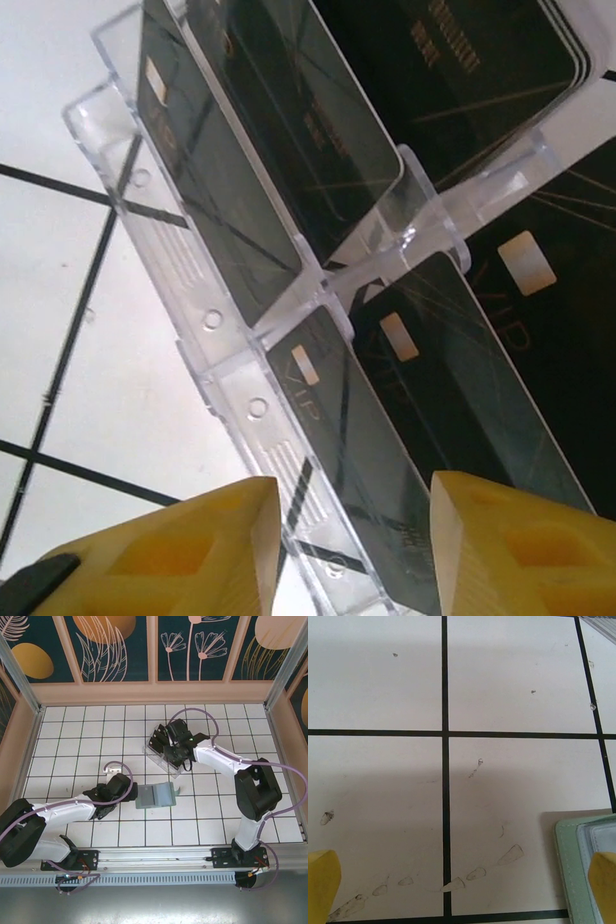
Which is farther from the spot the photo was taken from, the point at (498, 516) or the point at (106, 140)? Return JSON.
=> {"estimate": "point at (106, 140)"}
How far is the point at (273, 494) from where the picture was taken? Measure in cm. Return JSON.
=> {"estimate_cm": 8.7}
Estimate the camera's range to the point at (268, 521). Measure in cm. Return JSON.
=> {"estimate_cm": 8.3}
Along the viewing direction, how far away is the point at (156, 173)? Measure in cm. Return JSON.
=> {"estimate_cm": 19.9}
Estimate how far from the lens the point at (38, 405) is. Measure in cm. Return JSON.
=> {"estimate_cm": 19.6}
